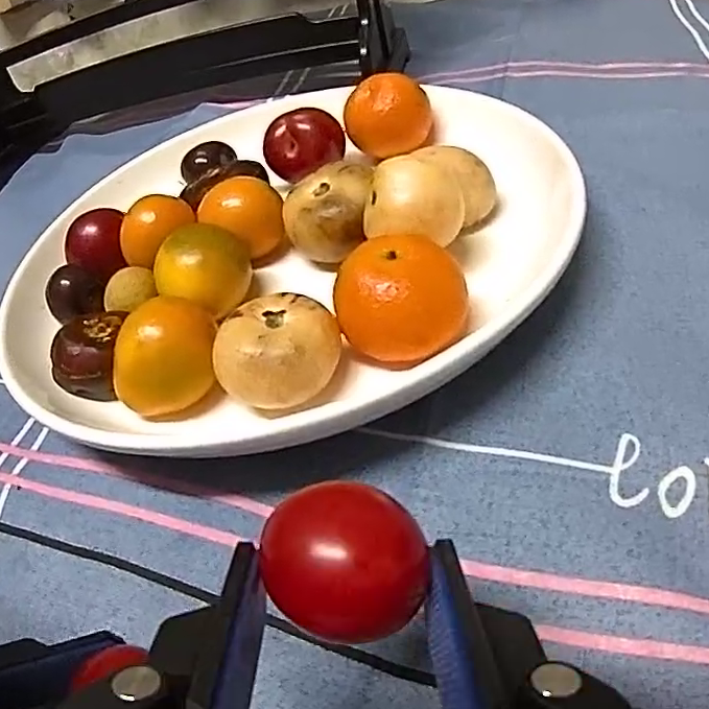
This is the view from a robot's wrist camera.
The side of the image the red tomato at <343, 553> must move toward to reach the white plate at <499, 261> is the right.
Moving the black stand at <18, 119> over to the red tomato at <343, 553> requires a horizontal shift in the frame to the right.
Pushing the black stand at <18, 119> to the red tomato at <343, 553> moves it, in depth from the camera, closer
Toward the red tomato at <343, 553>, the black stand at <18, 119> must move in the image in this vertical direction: down.
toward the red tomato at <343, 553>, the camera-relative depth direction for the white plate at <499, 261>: closer
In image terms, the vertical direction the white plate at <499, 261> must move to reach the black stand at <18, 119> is up.
